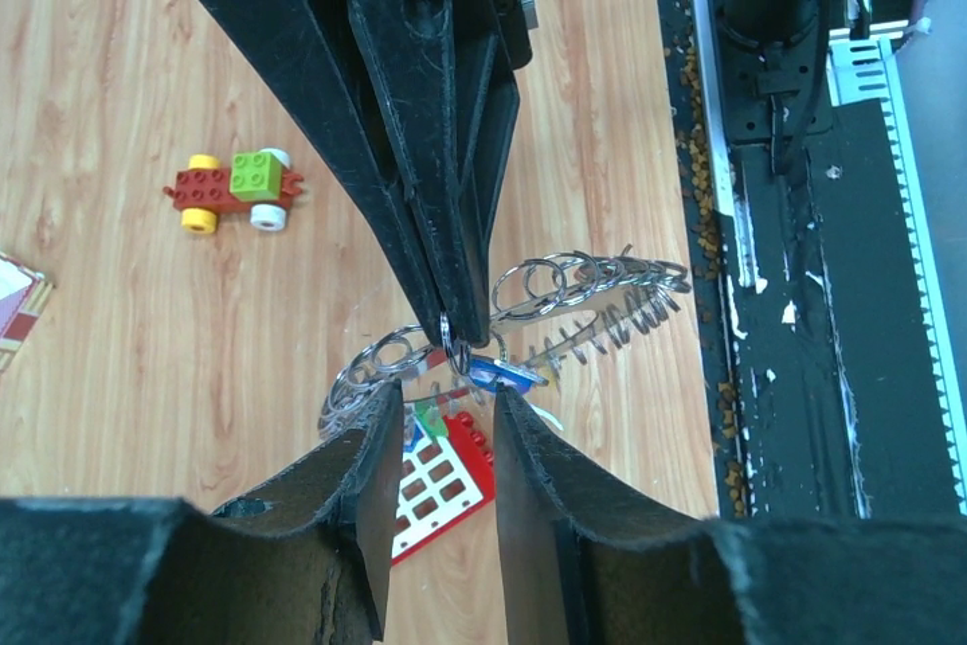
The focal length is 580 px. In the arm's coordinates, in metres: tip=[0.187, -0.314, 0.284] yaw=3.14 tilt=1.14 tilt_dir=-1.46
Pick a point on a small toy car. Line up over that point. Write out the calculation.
Small toy car: pixel (255, 188)
Where the gripper would land: (541, 441)
Offset right in the image ≈ -0.207 m
Offset up in the image ≈ 0.186 m
Image right, in the arm's axes = (cos(yaw), sin(yaw)) = (cos(3.14), sin(3.14)) = (-1.000, 0.002)
Image up, in the arm's axes = (-sin(yaw), cos(yaw)) = (-0.002, -1.000)
Move = offset right × image right + offset up × image up = -0.207 × (-1.000, 0.002) + 0.186 × (-0.002, -1.000) = (0.207, -0.186) m
New position = tip + move = (0.187, -0.314) + (0.207, -0.186) = (0.394, -0.500) m
Distance to move = √(0.207² + (-0.186)²) = 0.278 m
Lined up already (within 0.02 m)? 0.278 ≥ 0.02, so no
